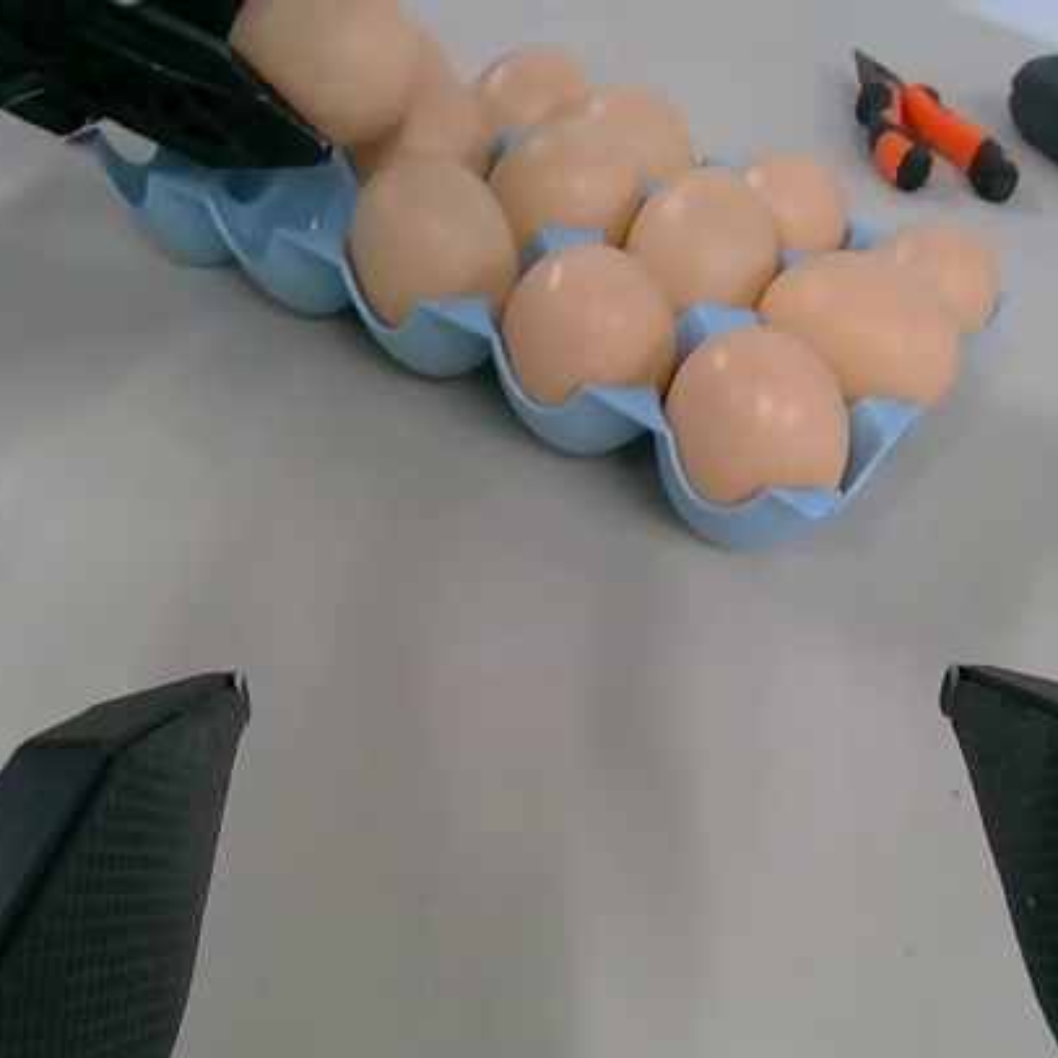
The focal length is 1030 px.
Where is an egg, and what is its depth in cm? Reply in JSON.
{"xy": [591, 323], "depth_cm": 23.5}
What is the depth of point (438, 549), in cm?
23.9
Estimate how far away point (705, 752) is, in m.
0.206
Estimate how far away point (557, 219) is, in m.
0.276
